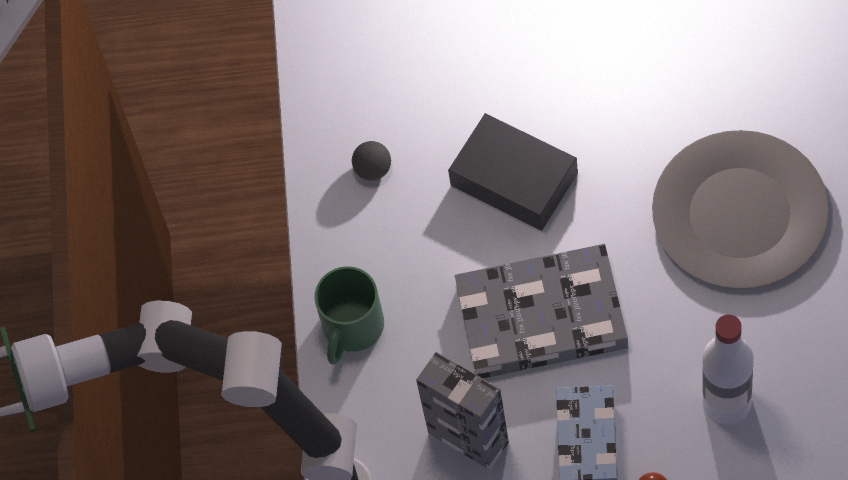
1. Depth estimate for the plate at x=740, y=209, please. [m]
3.77
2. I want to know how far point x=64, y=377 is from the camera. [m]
3.46
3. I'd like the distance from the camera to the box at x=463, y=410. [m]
3.52
